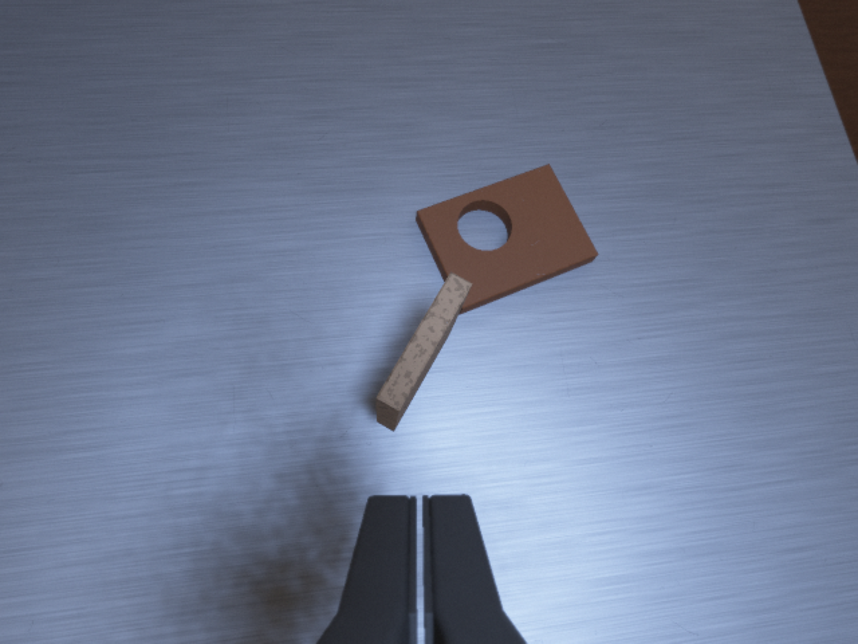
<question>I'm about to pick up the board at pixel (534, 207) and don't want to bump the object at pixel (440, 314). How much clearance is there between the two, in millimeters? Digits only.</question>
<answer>12</answer>
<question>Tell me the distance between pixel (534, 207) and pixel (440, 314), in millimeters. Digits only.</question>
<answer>118</answer>
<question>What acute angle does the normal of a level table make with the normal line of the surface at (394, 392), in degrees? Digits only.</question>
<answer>0</answer>
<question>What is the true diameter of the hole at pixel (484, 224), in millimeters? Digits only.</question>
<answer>28</answer>
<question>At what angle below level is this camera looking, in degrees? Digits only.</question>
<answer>73</answer>
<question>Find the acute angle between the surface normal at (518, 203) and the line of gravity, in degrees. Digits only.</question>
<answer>0</answer>
